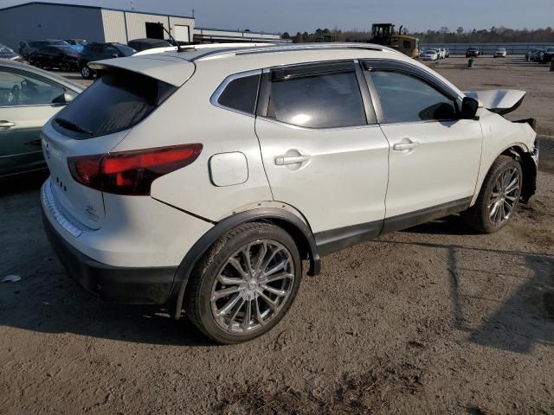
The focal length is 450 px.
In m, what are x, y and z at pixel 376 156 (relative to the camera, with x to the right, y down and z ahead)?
(0.69, -0.35, 3.15)

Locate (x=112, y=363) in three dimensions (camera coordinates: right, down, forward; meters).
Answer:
(-0.98, 0.93, 2.67)

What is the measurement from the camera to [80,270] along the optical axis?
2479 mm

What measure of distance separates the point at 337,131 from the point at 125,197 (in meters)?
1.43

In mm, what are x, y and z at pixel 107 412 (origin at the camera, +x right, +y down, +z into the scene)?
(-870, 1057, 2312)

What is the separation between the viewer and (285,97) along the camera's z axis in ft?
9.32

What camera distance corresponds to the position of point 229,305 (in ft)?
8.96

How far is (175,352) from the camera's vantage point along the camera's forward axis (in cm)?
277

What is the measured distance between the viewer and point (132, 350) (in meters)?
2.78

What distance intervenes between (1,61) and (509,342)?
566 cm

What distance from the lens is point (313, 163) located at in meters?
2.81

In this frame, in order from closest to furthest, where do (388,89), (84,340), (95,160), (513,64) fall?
1. (95,160)
2. (84,340)
3. (388,89)
4. (513,64)

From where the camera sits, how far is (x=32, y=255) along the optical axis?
12.7 feet

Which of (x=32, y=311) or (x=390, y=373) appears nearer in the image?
(x=390, y=373)

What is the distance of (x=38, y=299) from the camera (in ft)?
10.7

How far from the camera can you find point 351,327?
302 cm

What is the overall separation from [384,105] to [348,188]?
2.44 ft

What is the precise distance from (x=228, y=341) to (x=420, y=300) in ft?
4.84

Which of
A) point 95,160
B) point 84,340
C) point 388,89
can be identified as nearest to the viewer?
point 95,160

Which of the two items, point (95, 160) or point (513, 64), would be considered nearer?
point (95, 160)

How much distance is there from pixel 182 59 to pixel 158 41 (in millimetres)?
21904

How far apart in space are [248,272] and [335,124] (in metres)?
1.15

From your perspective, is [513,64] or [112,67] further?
[513,64]
